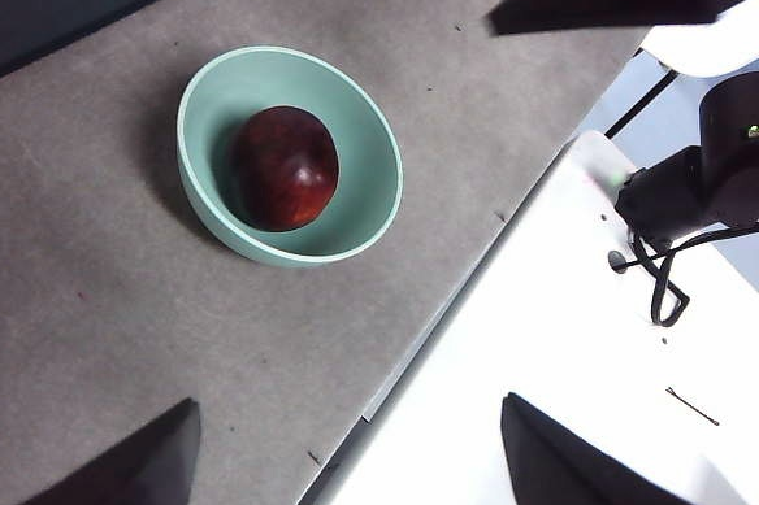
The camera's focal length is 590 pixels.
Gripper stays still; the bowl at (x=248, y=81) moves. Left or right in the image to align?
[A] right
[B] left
[A] right
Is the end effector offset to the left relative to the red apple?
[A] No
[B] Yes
[A] No
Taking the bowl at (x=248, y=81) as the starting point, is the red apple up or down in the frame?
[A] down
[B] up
[A] down
